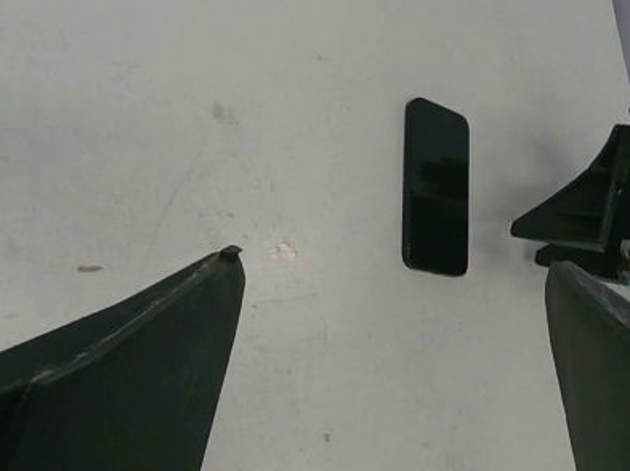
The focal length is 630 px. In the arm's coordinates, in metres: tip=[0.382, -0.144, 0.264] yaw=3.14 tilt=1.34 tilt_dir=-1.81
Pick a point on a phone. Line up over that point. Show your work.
Phone: at (435, 231)
Where the gripper would land: (62, 352)
Offset right in the image ≈ 0.259 m
Offset up in the image ≈ 0.120 m
Image right, in the arm's axes = (cos(yaw), sin(yaw)) = (cos(3.14), sin(3.14)) = (-1.000, 0.002)
Image up, in the arm's axes = (-sin(yaw), cos(yaw)) = (-0.002, -1.000)
Move = offset right × image right + offset up × image up = 0.259 × (-1.000, 0.002) + 0.120 × (-0.002, -1.000) = (-0.259, -0.119) m
New position = tip + move = (0.382, -0.144) + (-0.259, -0.119) = (0.123, -0.263) m
Length of the move = √((-0.259)² + (-0.119)²) = 0.285 m
Lined up to begin with (within 0.02 m)? 0.285 ≥ 0.02, so no
